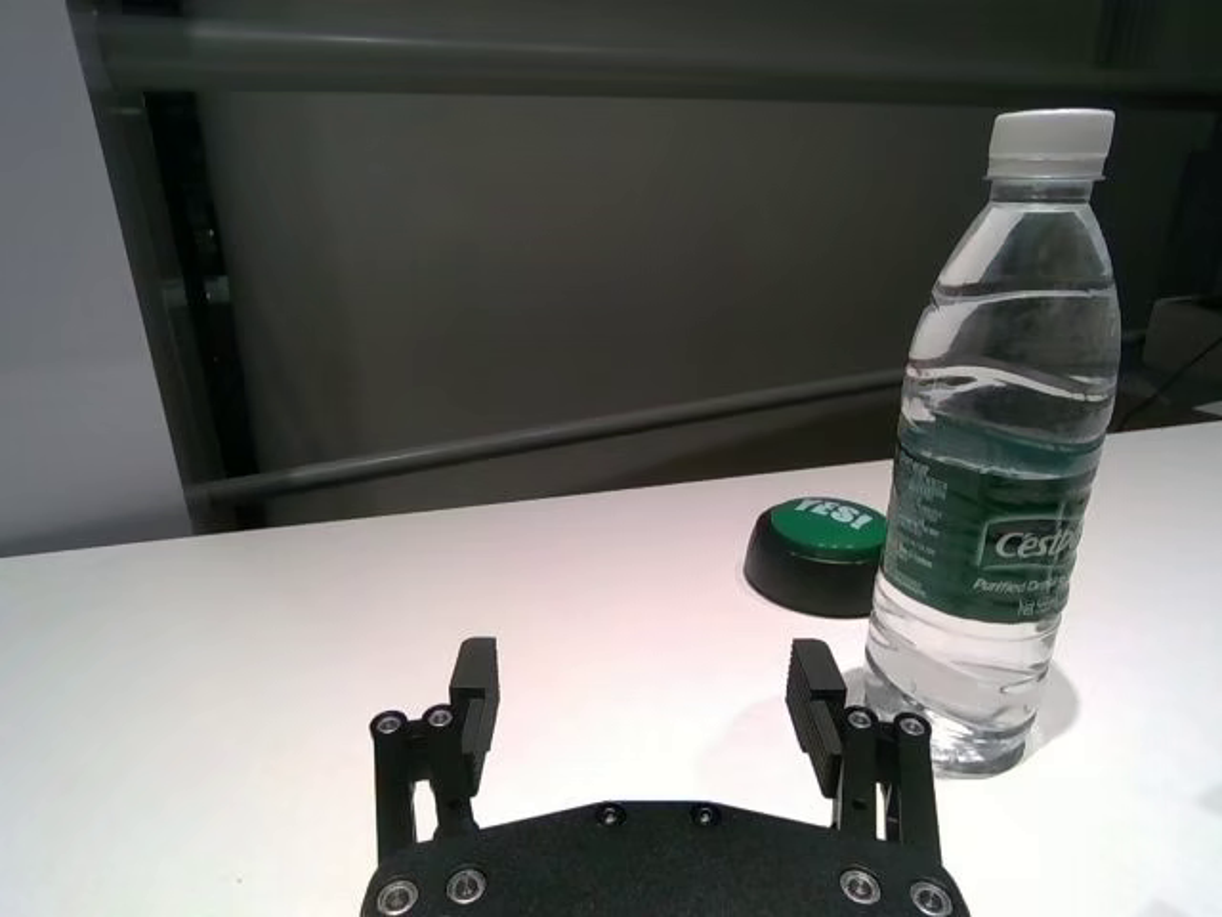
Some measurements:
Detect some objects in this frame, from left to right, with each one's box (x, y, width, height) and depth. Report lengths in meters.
- green and black button: [745, 497, 141, 120], 0.381 m
- clear plastic water bottle: [865, 109, 256, 665], 0.228 m

